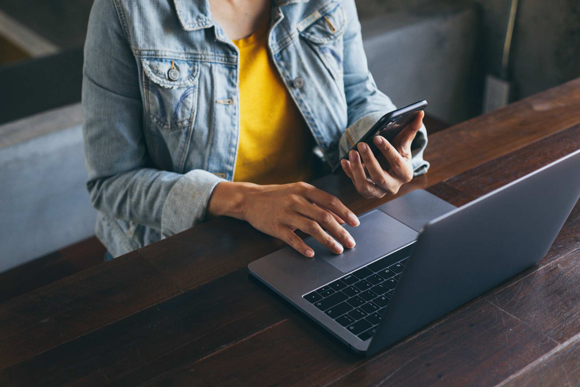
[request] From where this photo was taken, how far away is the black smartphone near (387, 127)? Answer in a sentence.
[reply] The distance from the camera to the black smartphone near (387, 127) is 94.9 cm.
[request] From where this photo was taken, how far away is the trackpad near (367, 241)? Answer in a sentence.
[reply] The distance from the camera to the trackpad near (367, 241) is 96.3 cm.
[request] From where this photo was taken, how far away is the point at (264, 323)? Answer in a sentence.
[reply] The distance from the camera to the point at (264, 323) is 85.6 cm.
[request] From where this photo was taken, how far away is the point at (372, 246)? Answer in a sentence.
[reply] The distance from the camera to the point at (372, 246) is 95.1 cm.
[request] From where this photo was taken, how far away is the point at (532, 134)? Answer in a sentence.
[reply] The distance from the camera to the point at (532, 134) is 118.1 cm.
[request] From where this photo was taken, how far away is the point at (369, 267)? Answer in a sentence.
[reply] The distance from the camera to the point at (369, 267) is 91.3 cm.
